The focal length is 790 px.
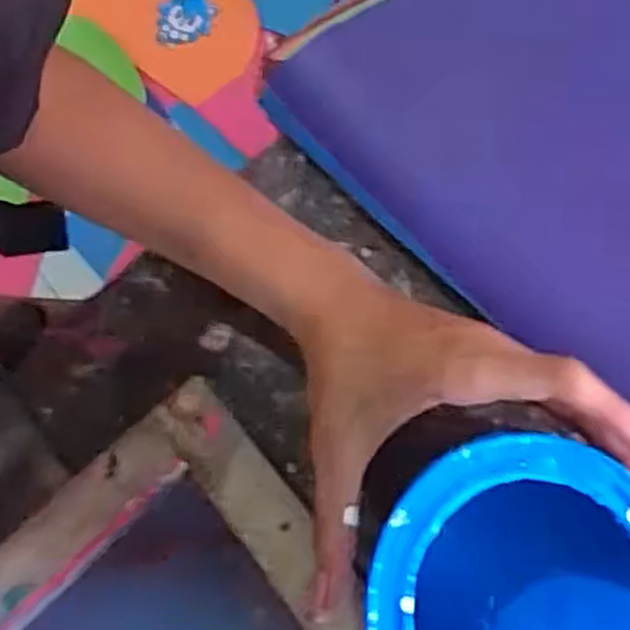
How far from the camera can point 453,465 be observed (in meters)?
0.299

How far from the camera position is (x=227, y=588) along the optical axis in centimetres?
43.8

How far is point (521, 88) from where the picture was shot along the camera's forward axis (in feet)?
1.553

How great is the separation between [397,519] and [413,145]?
279 mm

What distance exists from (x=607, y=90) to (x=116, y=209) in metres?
0.290

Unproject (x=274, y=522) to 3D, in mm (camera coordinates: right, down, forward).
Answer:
(-16, 90, 399)

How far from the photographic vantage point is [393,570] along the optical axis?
0.298m

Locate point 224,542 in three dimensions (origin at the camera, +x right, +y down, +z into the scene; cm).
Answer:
(-4.2, 10.7, 43.9)

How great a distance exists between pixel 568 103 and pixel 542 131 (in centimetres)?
2.4

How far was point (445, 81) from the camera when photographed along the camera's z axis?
489 millimetres

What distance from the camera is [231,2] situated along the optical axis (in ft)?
3.954

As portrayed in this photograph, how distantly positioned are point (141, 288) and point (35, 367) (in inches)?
2.78

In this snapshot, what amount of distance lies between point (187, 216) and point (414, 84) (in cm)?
18.7

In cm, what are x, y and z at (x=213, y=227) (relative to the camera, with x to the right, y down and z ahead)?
(-4.8, -4.5, 39.5)

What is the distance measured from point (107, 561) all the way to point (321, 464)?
0.146 metres

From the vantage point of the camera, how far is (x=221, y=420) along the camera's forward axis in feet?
1.349

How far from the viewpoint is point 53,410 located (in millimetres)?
473

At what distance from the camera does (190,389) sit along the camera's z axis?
1.363ft
